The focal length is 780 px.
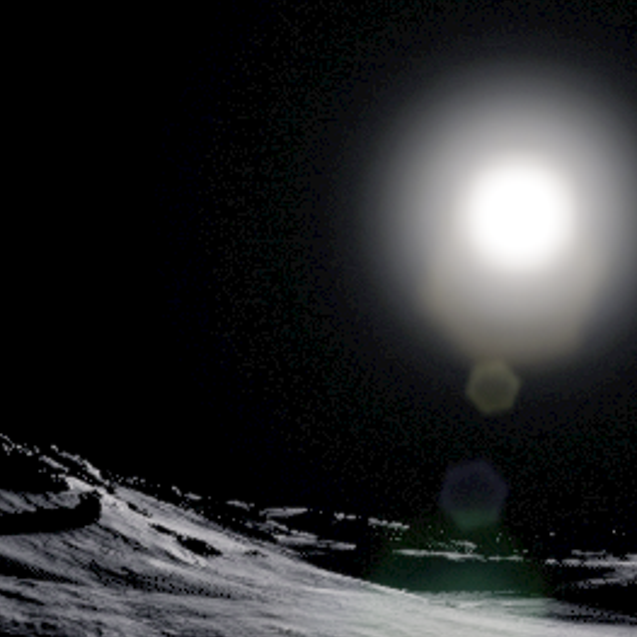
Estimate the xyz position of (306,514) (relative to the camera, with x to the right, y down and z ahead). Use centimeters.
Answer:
(-68, 1605, 6073)

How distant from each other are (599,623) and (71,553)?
1207 cm

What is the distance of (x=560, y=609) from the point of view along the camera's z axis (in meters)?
19.1

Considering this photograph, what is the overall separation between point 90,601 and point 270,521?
41596 mm

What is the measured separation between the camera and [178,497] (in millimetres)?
39662

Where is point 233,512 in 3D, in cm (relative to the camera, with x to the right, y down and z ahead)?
(-521, 1332, 5171)

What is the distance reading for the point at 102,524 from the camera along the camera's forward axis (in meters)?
20.4

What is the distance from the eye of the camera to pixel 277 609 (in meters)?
15.1

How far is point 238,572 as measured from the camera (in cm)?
2063

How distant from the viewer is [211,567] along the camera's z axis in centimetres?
2008

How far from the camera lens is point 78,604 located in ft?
41.3

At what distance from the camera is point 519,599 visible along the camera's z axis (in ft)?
69.6

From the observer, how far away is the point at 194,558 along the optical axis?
20.4m

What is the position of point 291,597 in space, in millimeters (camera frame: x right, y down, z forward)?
(-555, 6553, 17490)

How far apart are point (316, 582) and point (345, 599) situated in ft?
11.3
